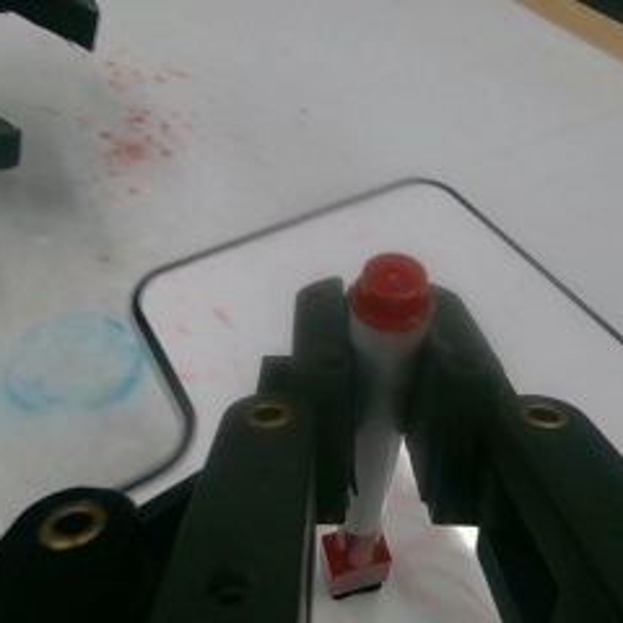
Prompt: How far should the jaws open to grab the red cap?
Response: About 0.5 inches.

Prompt: distance from camera to the red cap?
Response: About 3.3 inches.

